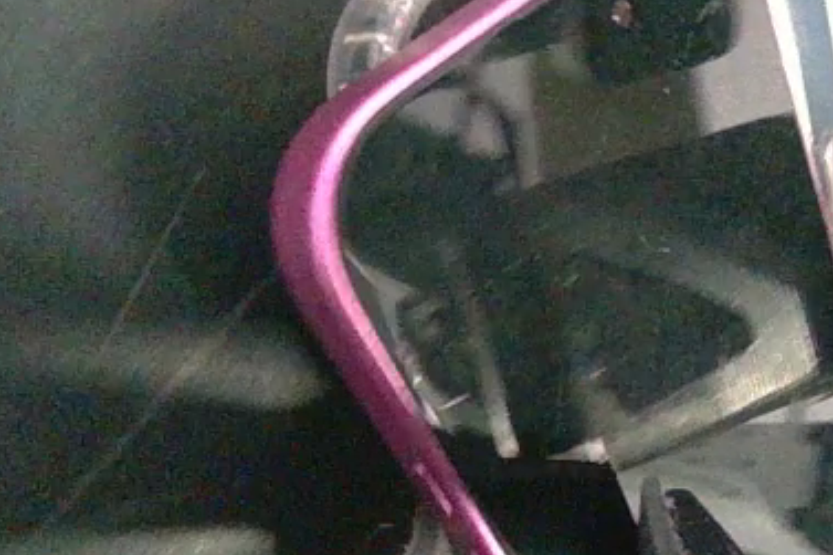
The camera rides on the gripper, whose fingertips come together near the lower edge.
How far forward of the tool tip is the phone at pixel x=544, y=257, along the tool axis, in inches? approximately 0.4 in
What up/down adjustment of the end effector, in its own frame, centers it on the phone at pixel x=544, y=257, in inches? 1.2 in up
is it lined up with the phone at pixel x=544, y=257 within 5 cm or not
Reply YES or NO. YES
